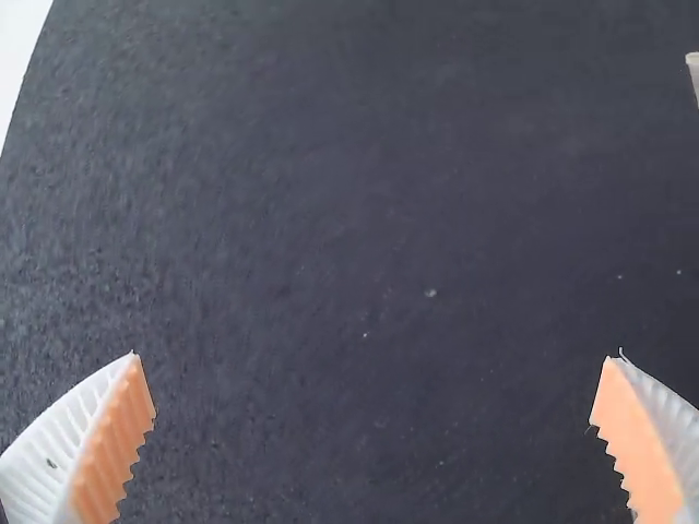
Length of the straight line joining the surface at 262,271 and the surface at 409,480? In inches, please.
roughly 4.9 inches

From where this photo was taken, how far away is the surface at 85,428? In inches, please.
roughly 3.9 inches

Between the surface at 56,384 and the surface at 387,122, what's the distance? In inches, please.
roughly 9.3 inches

